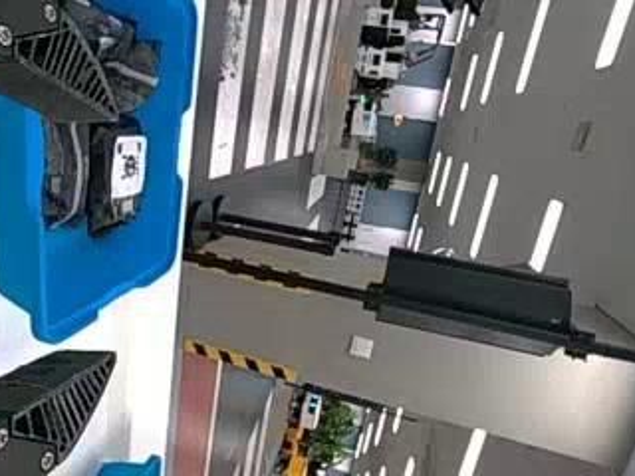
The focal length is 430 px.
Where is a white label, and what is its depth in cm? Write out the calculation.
Pixel: (131, 143)
Edge pixels: (126, 198), (131, 136)
Size in pixels = √((131 - 126)² + (198 - 136)²) = 62 px
Actual size ≈ 6.7 cm
Distance from the camera = focal length · actual size / size in pixels = 430 · 6.7 / 62 = 46.5 cm
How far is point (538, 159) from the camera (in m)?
4.760
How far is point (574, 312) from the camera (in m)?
2.798
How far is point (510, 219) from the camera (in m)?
5.208
